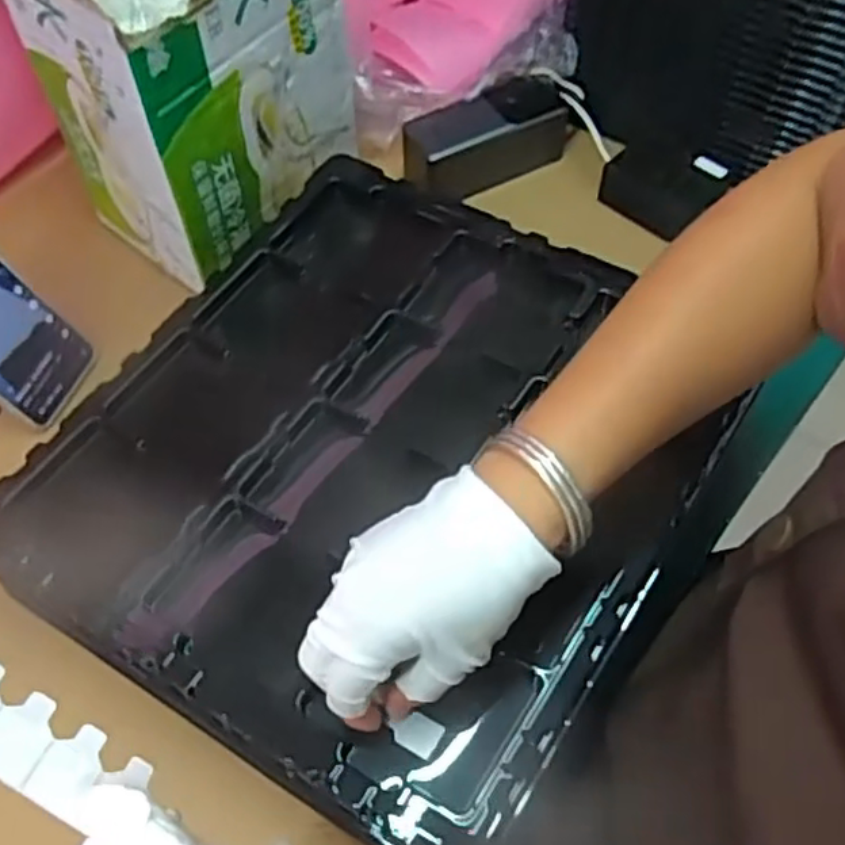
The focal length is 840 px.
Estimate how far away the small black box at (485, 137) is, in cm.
69.3
